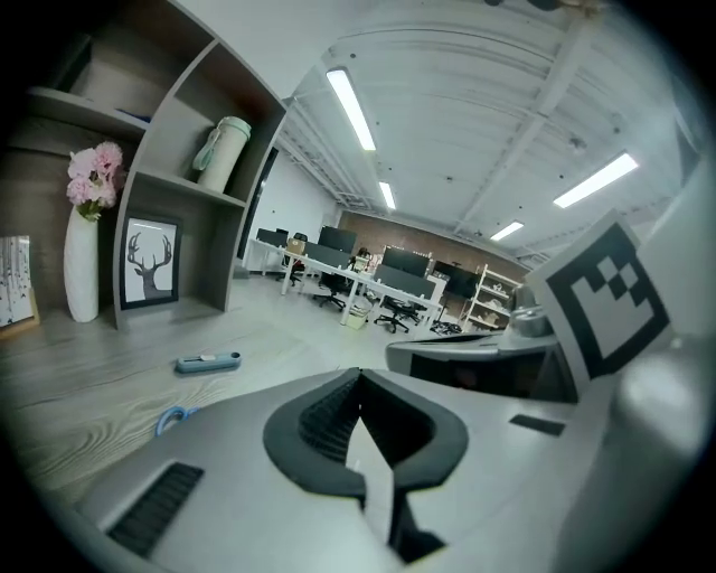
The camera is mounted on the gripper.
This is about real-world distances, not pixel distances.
From the spot at pixel (349, 148) to the spot at pixel (399, 174) it is 1.08 m.
Straight-line distance, the spot at pixel (327, 303) to the spot at pixel (364, 317): 0.98 m.
Seen from the camera, the spot at pixel (349, 148) lies at a depth of 2.53 m.
Straight-line distance, the spot at pixel (366, 190) to the spot at pixel (434, 279): 3.22 m.
